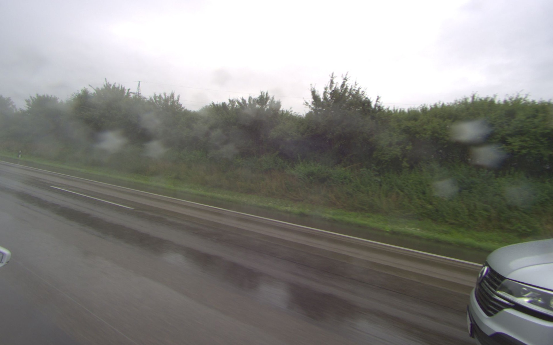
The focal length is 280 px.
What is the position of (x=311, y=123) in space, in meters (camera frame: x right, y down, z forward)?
(2.77, -4.44, 23.11)

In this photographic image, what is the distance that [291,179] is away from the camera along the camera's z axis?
1956 cm

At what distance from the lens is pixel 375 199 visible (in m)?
15.7

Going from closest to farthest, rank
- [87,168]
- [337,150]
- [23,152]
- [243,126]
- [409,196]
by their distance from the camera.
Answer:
[409,196] < [337,150] < [243,126] < [87,168] < [23,152]

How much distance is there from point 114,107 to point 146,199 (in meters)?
27.6

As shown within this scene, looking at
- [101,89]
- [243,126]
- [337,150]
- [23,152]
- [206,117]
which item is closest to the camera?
[337,150]

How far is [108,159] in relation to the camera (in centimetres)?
3063

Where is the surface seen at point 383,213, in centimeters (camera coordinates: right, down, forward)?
(576, 177, 1552)

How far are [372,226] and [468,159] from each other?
11.3 metres

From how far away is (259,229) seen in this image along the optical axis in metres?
8.44

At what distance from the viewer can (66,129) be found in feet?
133

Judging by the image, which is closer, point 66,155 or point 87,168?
point 87,168

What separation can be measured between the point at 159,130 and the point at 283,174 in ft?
52.6

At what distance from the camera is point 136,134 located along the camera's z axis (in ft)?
109

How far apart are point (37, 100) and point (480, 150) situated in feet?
204

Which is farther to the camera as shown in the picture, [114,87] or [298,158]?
[114,87]

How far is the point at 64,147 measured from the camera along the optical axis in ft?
130

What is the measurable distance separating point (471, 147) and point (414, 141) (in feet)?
10.5

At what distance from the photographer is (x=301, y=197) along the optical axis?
18.3 m

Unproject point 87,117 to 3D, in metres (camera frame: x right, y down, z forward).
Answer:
(-23.70, -7.56, 35.40)

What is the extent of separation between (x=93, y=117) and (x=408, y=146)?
3725 cm

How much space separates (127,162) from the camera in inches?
1140
